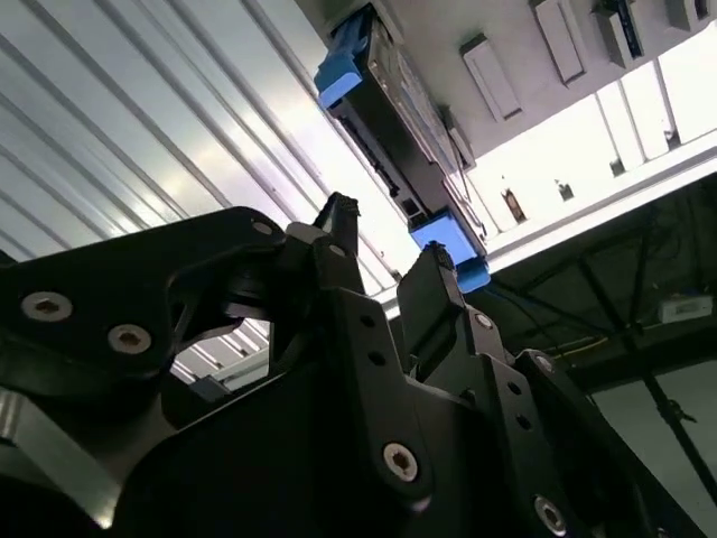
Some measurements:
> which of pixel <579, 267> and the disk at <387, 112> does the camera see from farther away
pixel <579, 267>
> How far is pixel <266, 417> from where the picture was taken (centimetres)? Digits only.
7.0
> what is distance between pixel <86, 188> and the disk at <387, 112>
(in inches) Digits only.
12.4
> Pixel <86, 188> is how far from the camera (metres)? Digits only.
0.373
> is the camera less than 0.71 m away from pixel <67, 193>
Yep
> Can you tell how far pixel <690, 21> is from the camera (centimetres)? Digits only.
25.1
